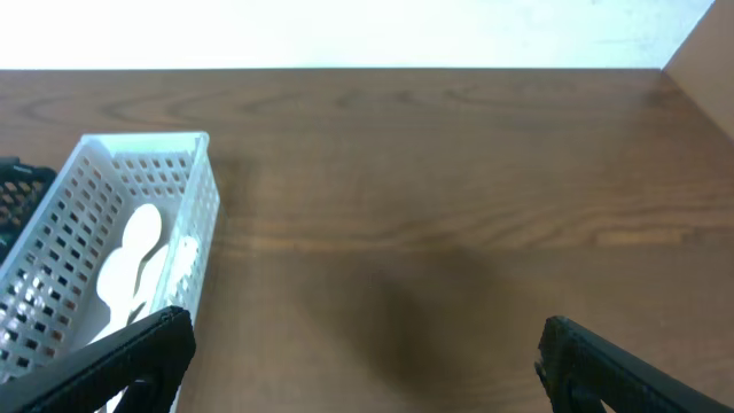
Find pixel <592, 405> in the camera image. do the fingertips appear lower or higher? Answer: higher
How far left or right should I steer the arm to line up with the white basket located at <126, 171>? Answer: 0.249 m to the left
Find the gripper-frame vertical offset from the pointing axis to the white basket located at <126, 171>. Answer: 0.057 m down
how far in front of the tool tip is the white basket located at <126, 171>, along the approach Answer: around 0.291 m
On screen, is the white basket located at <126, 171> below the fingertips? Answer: no
